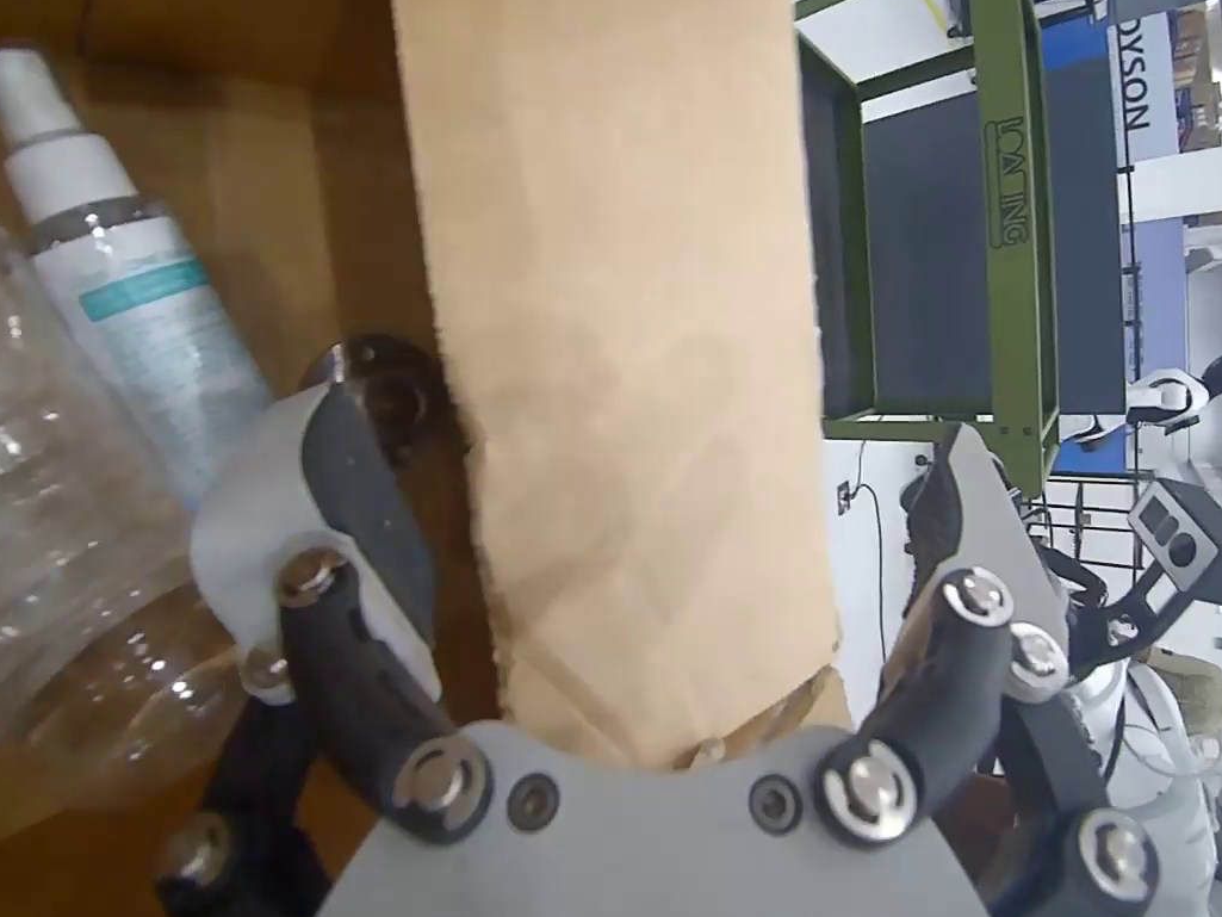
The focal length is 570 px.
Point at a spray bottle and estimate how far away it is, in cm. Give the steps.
Position in the image: (121, 268)
Edge pixels: (54, 303), (180, 229)
Size in the image = √((180 − 54)² + (303 − 229)²) = 146 px
True size ≈ 3.5 cm
Depth = focal length × true size / size in the image = 570 × 3.5 / 146 = 13.7 cm
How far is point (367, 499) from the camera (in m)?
0.096
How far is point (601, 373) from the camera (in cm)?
15.5
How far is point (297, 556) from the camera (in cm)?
7.8
